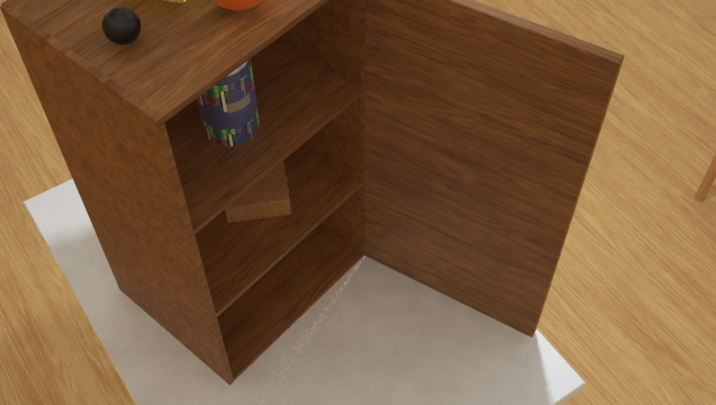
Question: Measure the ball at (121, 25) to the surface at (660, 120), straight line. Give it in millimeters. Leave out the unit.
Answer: 2193

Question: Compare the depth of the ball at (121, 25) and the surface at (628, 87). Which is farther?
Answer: surface at (628, 87)

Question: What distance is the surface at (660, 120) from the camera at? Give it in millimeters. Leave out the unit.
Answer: 2710

